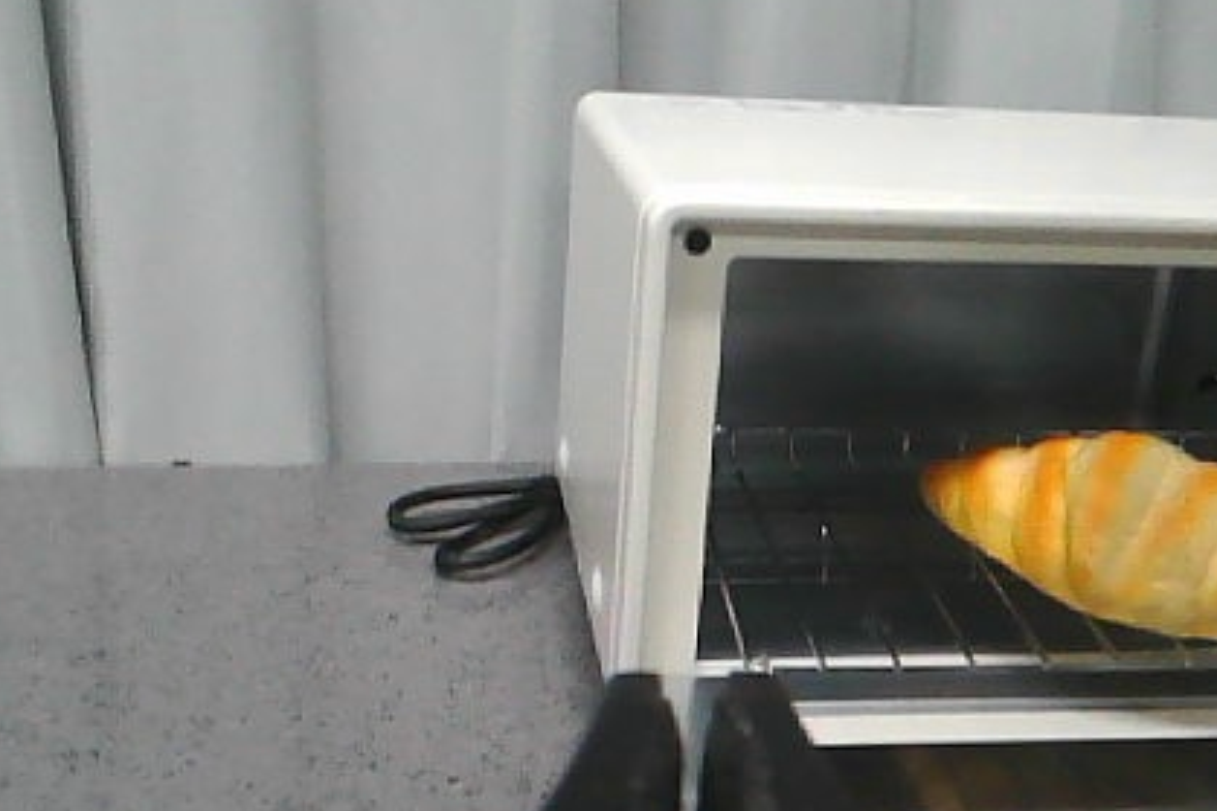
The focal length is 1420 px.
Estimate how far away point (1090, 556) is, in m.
0.435
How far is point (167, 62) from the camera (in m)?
0.634
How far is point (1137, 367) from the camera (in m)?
0.689
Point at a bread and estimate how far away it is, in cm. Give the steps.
Pixel: (1145, 536)
Endpoints: (1137, 626), (1210, 464)
Size in the image = √((1210 − 1137)² + (626 − 464)²) = 178 px
True size ≈ 5.6 cm
Depth = focal length × true size ÷ size in the image = 1420 × 5.6 ÷ 178 = 44.7 cm
